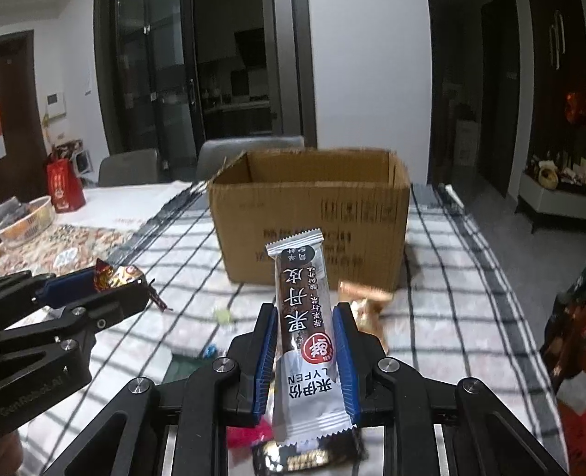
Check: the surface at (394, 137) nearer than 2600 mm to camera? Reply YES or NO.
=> YES
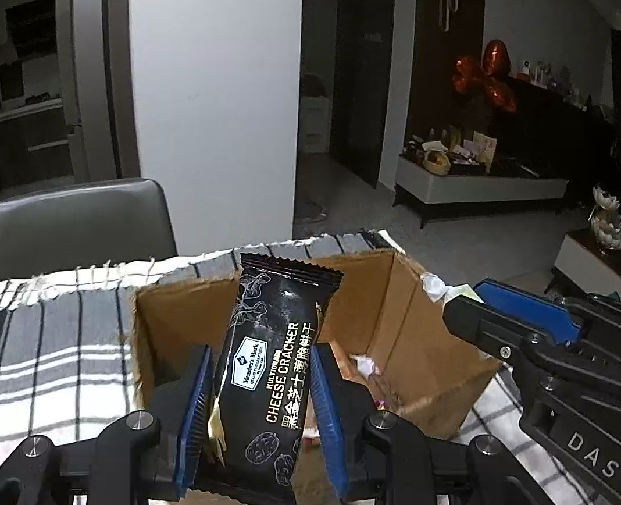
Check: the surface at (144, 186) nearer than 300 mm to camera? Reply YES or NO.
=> NO
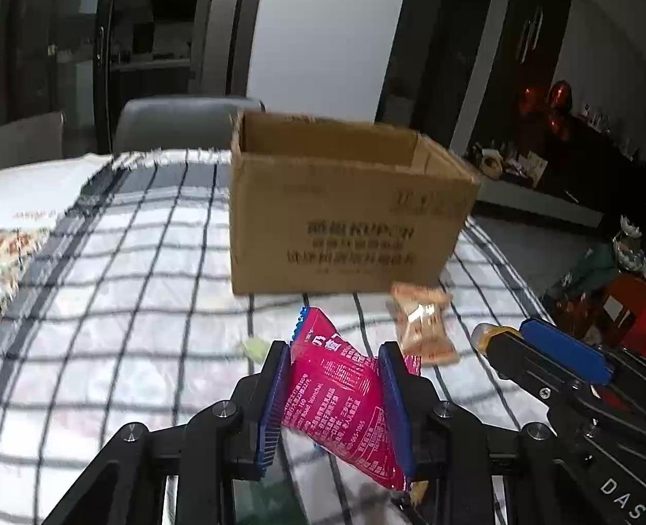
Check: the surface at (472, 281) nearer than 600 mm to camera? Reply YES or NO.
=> YES
